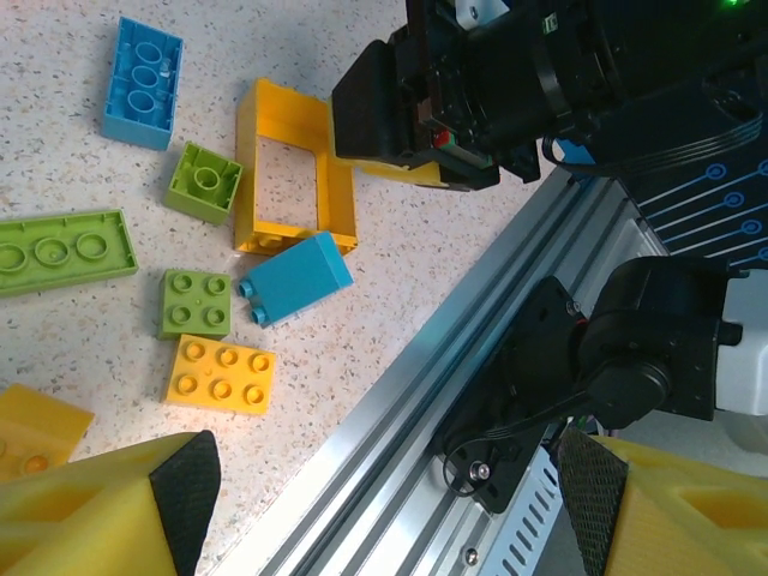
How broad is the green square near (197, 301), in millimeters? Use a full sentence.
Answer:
The green square near (197, 301) has a width of 33 mm.
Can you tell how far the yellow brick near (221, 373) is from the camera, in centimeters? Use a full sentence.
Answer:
The yellow brick near (221, 373) has a depth from the camera of 22.6 cm.
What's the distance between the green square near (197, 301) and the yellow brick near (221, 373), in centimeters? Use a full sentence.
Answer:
The distance from the green square near (197, 301) to the yellow brick near (221, 373) is 3.7 cm.
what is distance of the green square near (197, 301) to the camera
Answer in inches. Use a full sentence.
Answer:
Measured from the camera, the green square near (197, 301) is 9.0 in away.
